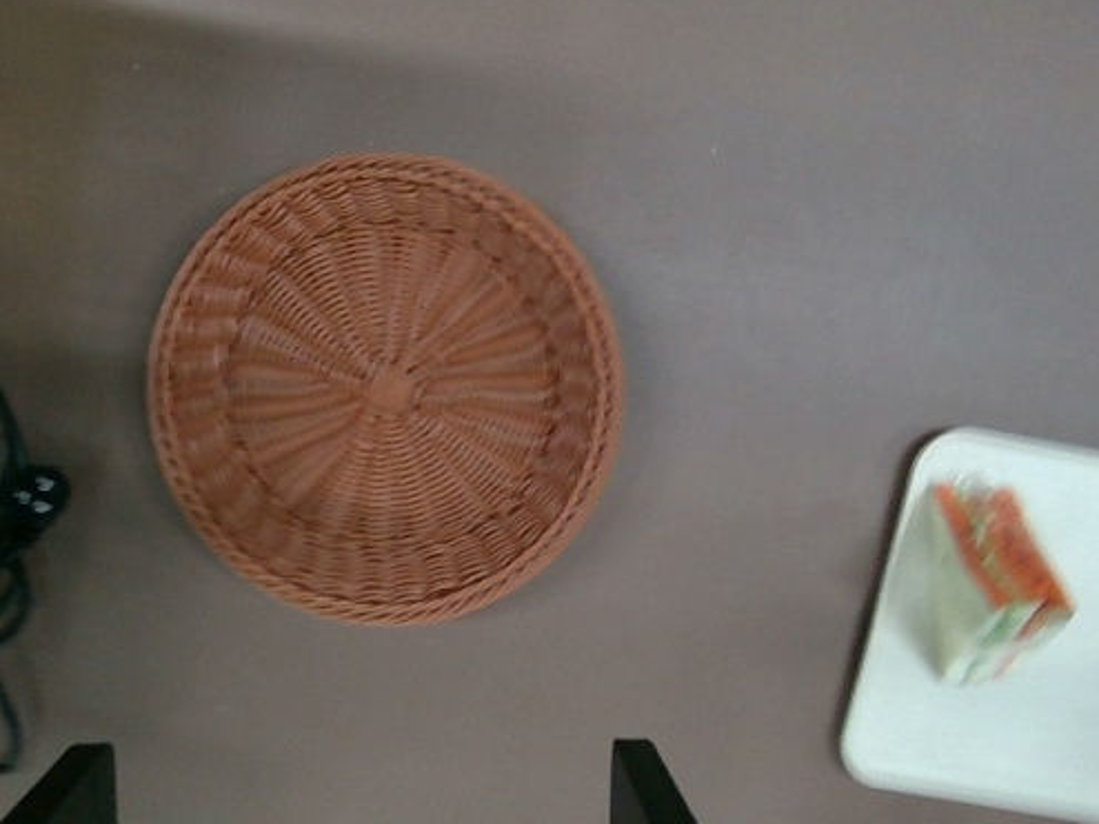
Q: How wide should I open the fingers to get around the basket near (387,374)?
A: Roughly 11.5 inches.
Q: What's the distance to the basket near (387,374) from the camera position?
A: Roughly 22.1 inches.
